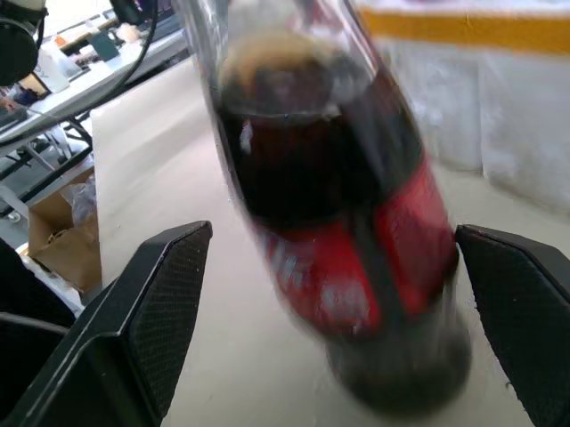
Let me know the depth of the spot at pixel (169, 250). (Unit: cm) Around 7.5 centimetres.
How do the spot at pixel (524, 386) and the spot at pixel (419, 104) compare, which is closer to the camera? The spot at pixel (524, 386).
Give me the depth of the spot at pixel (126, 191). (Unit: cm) Around 37.7 centimetres.
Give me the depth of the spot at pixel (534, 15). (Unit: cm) Around 12.6 centimetres.
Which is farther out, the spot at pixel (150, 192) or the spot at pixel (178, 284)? The spot at pixel (150, 192).
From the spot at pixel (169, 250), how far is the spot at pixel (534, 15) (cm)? Around 14.9 centimetres.
